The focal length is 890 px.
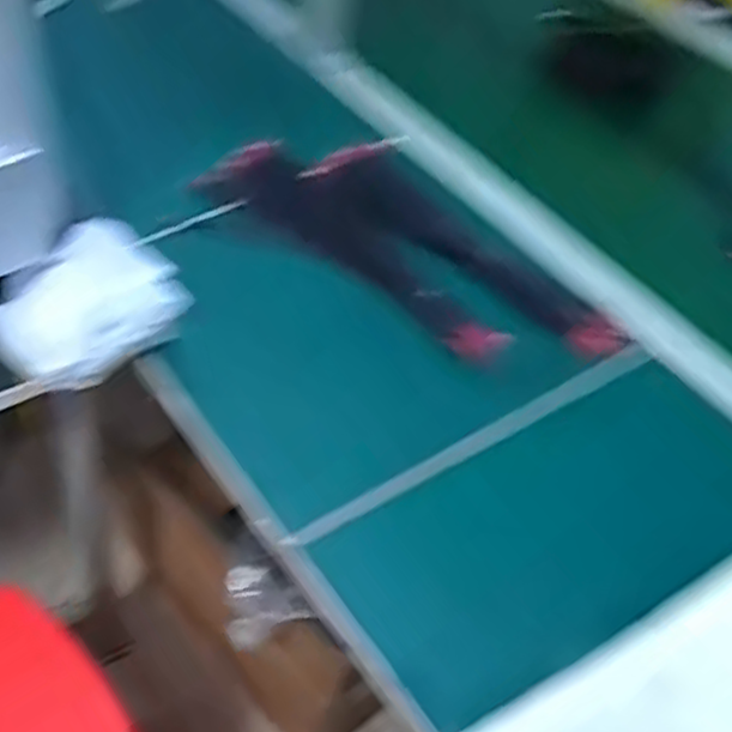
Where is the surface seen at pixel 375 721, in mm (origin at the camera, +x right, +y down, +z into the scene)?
(6, 539, 1347)

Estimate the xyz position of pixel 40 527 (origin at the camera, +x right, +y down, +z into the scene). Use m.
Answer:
(-0.580, 0.288, 1.490)

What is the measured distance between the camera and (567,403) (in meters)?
0.821

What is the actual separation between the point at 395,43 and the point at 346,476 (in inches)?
28.21

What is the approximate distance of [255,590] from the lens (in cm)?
100.9

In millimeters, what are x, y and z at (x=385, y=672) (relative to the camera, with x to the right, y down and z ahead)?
(10, 221, 642)

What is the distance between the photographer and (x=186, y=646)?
4.541ft

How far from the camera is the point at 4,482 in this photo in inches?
55.83

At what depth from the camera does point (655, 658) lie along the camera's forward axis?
2.201 feet

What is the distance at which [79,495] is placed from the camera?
1.343 m

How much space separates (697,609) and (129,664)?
96.8cm

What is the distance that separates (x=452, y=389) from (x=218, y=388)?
0.210m

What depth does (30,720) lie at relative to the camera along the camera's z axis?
828mm

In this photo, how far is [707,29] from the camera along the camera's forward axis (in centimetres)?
133.6

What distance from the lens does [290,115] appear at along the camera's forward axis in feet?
4.350
